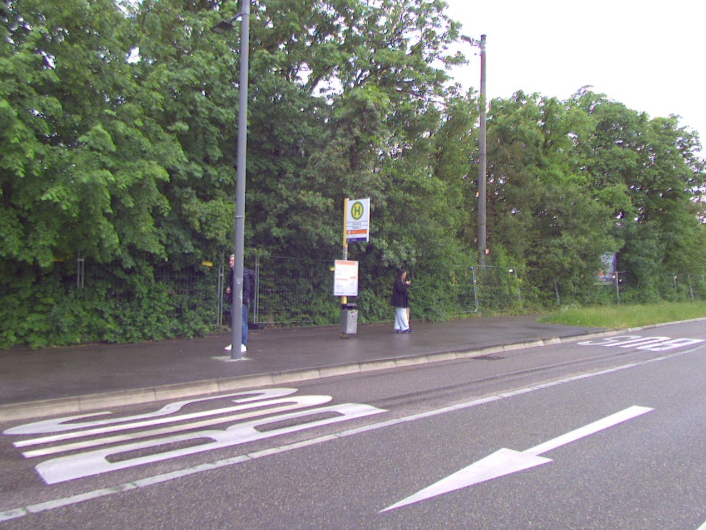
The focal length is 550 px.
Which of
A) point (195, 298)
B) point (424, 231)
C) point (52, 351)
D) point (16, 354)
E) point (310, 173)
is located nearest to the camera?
point (16, 354)

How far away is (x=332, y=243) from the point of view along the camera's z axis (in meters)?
16.5

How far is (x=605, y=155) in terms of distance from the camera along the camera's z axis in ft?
115

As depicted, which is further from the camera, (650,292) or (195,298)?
(650,292)

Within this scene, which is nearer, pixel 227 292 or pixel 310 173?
pixel 227 292

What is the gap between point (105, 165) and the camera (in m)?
10.7

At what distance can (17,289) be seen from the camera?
424 inches

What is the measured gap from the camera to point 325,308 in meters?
16.8

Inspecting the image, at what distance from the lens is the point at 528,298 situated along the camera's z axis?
82.0 ft

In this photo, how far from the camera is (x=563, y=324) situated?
61.0 ft

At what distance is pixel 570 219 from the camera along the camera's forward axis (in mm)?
28806

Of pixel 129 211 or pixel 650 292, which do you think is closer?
pixel 129 211

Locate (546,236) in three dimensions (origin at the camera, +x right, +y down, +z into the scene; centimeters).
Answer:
(949, -135, 2803)

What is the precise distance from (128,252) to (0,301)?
8.48ft

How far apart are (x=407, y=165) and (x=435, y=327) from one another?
5.62 meters

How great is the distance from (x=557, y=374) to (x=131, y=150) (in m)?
9.17

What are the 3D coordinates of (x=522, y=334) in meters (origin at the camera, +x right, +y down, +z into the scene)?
(4.53, 1.81, 15.15)

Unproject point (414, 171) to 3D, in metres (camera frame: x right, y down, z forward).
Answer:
(2.02, -2.98, 18.71)

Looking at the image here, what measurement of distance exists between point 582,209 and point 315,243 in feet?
60.2

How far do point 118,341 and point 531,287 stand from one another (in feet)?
66.8

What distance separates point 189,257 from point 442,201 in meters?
8.71

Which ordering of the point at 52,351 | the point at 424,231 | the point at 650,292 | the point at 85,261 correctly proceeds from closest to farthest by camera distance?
the point at 52,351, the point at 85,261, the point at 424,231, the point at 650,292

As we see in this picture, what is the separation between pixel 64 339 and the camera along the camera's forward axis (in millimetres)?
11024
